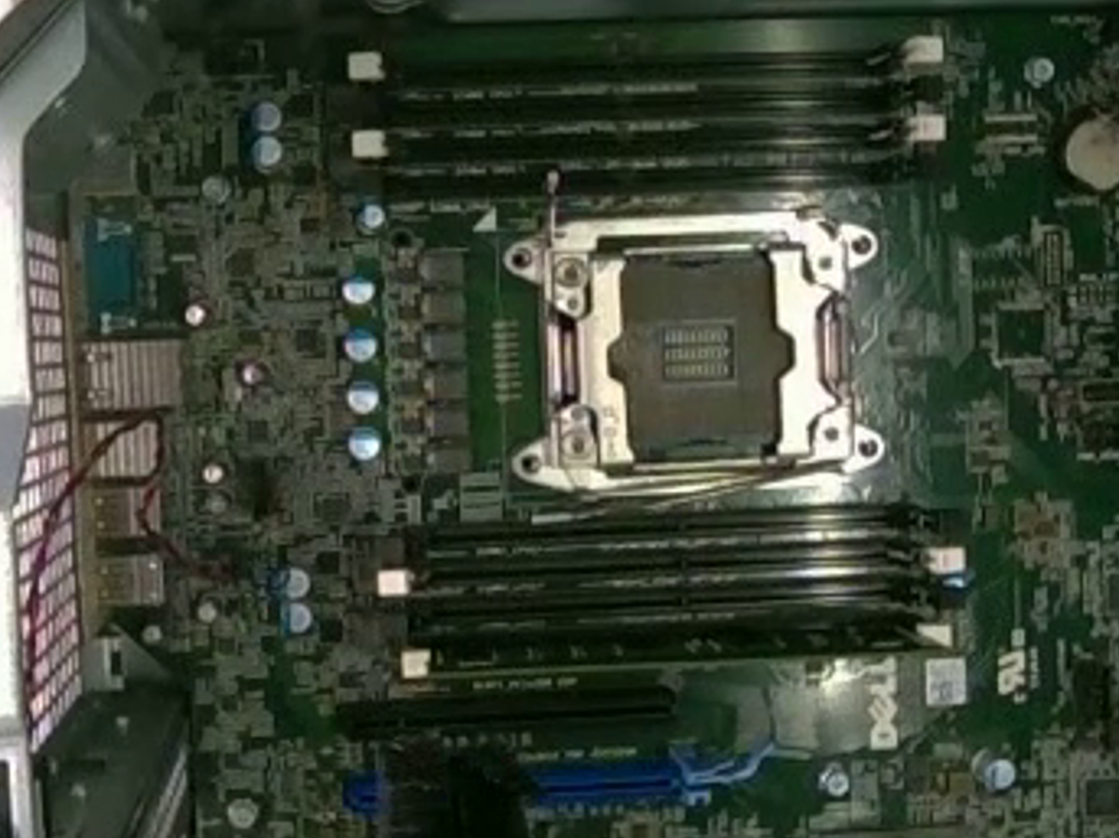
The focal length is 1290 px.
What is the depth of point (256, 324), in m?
0.347
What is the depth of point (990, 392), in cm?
35.4
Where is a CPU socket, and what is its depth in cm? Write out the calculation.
Location: (696, 330)
Endpoints: (547, 359), (850, 346)
Size in the image = √((850 - 547)² + (359 - 346)²) = 303 px
Actual size ≈ 8.3 cm
Distance from the camera = focal length · actual size / size in the image = 1290 · 8.3 / 303 = 35.3 cm
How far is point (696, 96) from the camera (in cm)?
34.7
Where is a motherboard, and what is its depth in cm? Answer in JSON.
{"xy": [673, 412], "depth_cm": 34.9}
